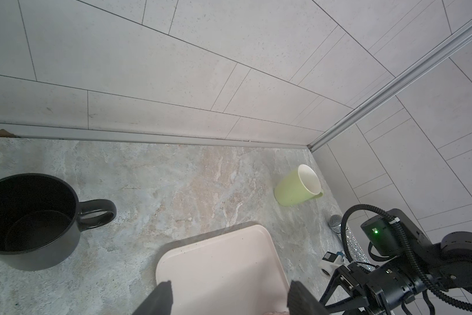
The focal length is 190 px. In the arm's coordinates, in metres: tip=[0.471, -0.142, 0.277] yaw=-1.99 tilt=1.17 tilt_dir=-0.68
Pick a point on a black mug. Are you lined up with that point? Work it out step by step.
Black mug: at (24, 220)
Going straight down, the gripper lands at: (136, 314)
Offset right in the picture ≈ -0.166 m
Offset up in the picture ≈ 0.092 m
Picture right, in the arm's axes = (cos(yaw), sin(yaw)) = (cos(-1.99), sin(-1.99)) = (-0.407, -0.913)
Picture up, in the arm's axes = (-sin(yaw), cos(yaw)) = (0.913, -0.407)
Move = offset right · picture right + offset up · picture up = -0.166 · (-0.407, -0.913) + 0.092 · (0.913, -0.407) = (0.152, 0.114) m
Target = tip + move = (0.471, -0.142) + (0.152, 0.114) = (0.623, -0.028) m
Length of the move = √(0.152² + 0.114²) = 0.190 m
Lined up (within 0.02 m)? 0.190 ≥ 0.02, so no
